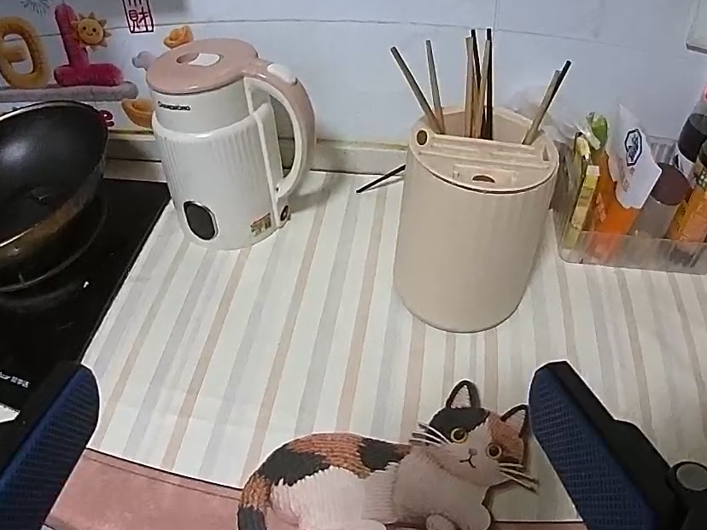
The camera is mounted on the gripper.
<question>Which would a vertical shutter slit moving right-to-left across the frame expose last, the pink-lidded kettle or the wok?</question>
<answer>The wok</answer>
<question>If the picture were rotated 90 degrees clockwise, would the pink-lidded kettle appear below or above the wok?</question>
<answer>Below</answer>
